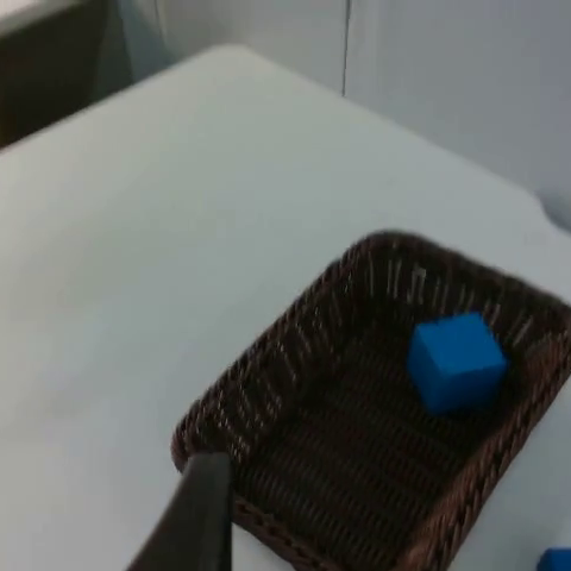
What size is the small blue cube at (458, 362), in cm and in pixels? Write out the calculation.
Actual size ≈ 7.3 cm
Edges: (410, 374), (501, 353)
Size in the image = √((501 - 410)² + (374 - 353)²) = 93 px
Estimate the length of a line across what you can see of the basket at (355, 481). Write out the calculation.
Actual size ≈ 18.9 cm
Edges: (267, 332), (498, 479)
Size in the image = √((498 - 267)² + (479 - 332)²) = 274 px
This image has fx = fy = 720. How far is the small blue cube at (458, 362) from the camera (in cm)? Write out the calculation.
Depth = focal length × actual size / size in the image = 720 × 7.3 / 93 = 56.5 cm
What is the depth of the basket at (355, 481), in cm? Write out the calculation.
Depth = focal length × actual size / size in the image = 720 × 18.9 / 274 = 49.7 cm
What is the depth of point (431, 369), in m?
0.543
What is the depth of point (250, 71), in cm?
96.4
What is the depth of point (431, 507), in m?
0.515
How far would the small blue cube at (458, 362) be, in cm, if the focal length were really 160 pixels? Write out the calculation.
Depth = focal length × actual size / size in the image = 160 × 7.3 / 93 = 12.6 cm
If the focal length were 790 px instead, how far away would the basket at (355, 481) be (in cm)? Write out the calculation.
Depth = focal length × actual size / size in the image = 790 × 18.9 / 274 = 54.5 cm
